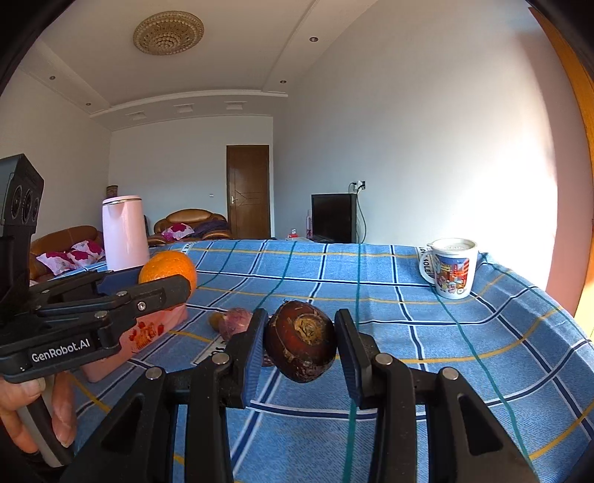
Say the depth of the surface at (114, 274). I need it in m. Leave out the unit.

0.13

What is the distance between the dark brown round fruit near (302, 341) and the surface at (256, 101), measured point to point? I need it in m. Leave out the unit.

4.35

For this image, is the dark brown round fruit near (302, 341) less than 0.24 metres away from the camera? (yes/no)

yes

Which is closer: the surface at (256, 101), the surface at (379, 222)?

surface at (379, 222)

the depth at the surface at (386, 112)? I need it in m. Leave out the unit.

1.31

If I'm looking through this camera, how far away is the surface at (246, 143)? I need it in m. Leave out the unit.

4.12

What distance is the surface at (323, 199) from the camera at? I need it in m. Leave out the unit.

2.06

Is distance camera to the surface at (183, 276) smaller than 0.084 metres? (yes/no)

no

